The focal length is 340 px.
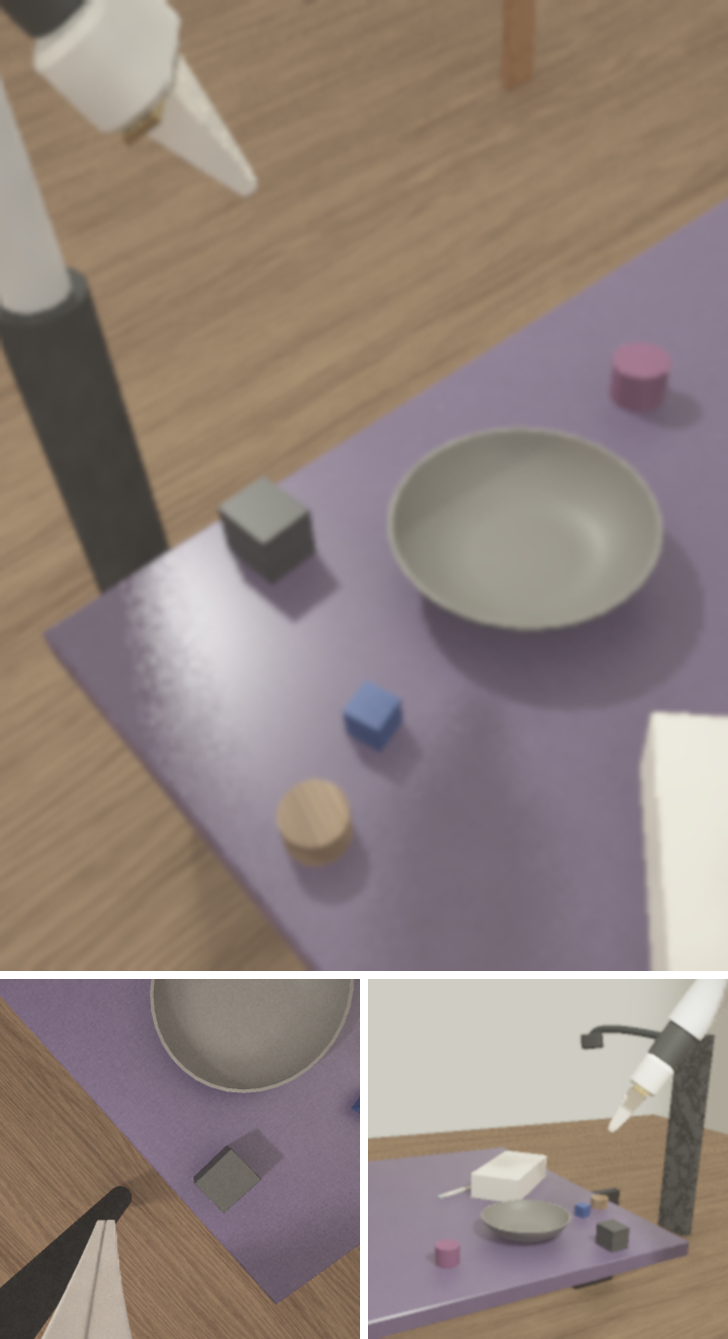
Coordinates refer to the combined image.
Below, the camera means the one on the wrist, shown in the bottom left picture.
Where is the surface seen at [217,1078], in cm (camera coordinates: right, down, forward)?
(3.4, -7.6, 32.7)

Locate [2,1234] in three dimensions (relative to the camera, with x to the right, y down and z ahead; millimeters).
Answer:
(-725, 309, 1309)

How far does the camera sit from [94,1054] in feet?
1.151

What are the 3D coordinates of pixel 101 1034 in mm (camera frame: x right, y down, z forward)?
(-82, -128, 349)

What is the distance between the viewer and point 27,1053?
1.232m

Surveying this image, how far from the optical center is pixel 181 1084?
1.156ft

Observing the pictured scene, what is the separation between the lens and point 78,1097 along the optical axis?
1245mm

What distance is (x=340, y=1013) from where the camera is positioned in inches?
12.21

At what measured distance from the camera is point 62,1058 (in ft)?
1.154

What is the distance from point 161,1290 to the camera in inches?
51.89

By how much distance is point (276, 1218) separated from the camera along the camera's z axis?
0.365 metres

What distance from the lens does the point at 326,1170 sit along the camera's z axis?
1.176 feet
